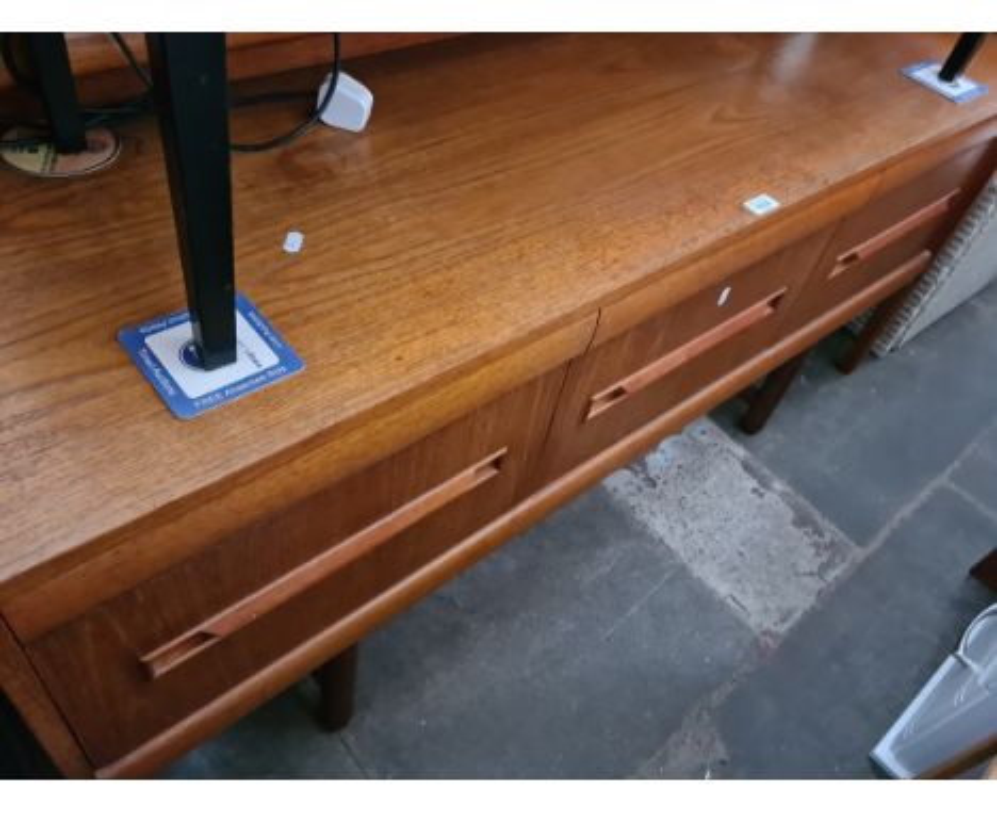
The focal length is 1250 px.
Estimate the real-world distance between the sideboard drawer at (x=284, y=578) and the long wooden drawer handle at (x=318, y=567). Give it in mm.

25 mm

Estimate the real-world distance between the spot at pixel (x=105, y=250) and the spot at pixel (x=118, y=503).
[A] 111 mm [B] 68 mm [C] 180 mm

C

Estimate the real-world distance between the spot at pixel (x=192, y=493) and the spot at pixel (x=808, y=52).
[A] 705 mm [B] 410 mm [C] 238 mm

A

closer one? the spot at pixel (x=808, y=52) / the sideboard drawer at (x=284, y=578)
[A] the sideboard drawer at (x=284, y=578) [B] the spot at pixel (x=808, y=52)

A

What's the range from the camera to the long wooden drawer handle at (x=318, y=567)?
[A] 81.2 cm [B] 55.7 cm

A

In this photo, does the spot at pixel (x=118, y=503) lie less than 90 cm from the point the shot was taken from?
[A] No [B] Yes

B

